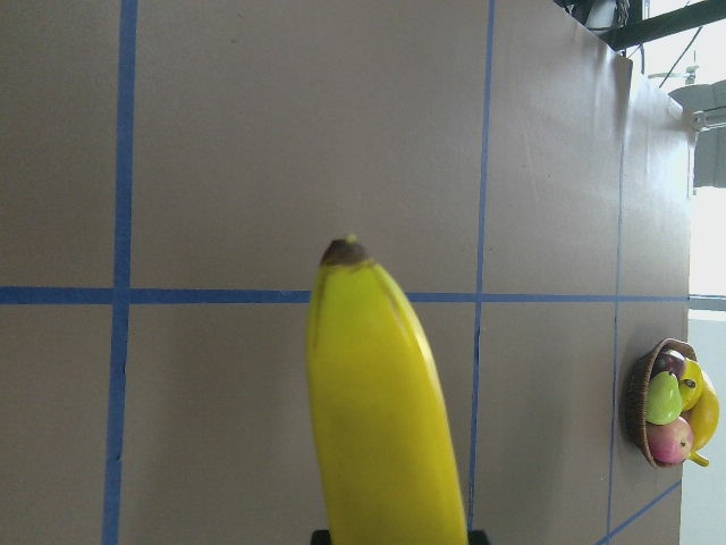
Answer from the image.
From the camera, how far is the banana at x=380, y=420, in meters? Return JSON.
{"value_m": 0.128}
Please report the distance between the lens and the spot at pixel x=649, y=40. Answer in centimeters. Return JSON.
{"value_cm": 96.5}
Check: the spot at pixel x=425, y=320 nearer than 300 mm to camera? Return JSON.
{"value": false}
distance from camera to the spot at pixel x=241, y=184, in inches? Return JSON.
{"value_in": 15.4}
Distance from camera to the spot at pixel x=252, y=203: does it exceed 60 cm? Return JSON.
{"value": false}
